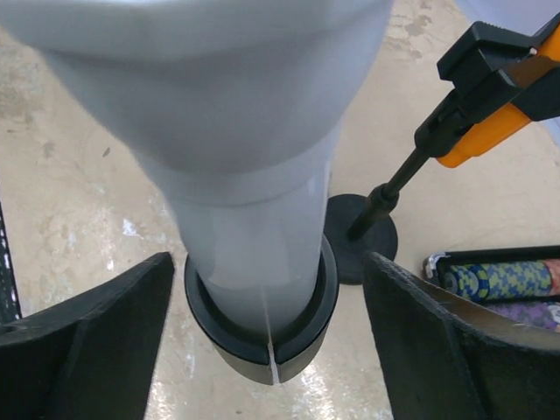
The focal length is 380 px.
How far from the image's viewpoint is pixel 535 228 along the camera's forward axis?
18.64 inches

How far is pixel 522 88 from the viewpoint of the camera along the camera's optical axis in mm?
174

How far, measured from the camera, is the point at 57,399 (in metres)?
0.070

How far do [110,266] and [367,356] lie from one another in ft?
1.016

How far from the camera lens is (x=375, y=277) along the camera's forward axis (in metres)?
0.141

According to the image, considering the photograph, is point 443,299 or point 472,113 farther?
point 472,113

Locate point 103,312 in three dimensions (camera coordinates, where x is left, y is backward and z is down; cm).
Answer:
(4.2, -8.8, 2.4)

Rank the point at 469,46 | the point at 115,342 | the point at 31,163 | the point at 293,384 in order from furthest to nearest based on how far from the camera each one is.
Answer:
the point at 31,163 > the point at 293,384 > the point at 469,46 > the point at 115,342

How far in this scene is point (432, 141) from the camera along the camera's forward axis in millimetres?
226

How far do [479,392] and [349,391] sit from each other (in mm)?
361

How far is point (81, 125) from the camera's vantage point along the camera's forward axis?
499mm

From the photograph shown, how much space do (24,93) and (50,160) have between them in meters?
0.118

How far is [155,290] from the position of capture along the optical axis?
0.407 ft

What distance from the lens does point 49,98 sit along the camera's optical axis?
51.1cm

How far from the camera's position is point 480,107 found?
0.614 ft

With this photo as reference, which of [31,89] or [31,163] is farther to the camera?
[31,89]

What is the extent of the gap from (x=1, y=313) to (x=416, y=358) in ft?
1.541

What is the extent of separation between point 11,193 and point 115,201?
133 mm

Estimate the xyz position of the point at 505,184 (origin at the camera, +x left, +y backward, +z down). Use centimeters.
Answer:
(-28.9, -49.3, -3.3)

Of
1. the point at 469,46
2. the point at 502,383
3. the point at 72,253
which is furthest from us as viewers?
the point at 72,253

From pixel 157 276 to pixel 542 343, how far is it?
0.348 feet

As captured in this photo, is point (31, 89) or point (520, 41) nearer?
point (520, 41)

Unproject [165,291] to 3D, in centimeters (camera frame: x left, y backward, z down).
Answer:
(4.1, -13.4, 2.9)
